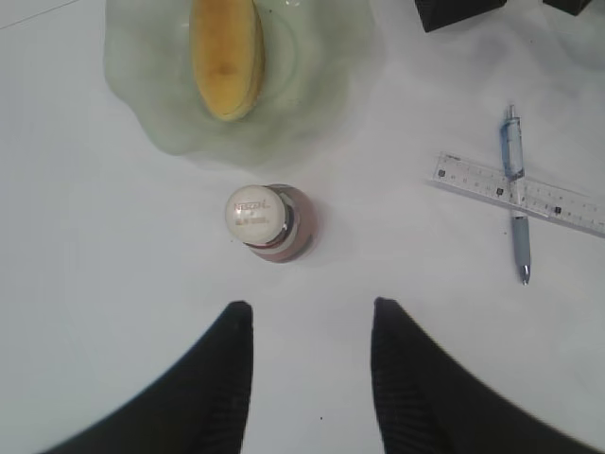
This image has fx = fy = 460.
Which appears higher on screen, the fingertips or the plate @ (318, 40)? the plate @ (318, 40)
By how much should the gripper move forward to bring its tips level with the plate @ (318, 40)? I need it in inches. 13.5 inches
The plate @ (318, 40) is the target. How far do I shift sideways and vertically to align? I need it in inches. right by 0.3 inches / up by 2.6 inches
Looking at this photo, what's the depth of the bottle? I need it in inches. 9.8 inches
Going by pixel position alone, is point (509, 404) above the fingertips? no
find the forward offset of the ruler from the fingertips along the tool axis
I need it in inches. 10.4 inches
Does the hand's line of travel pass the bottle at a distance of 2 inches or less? yes
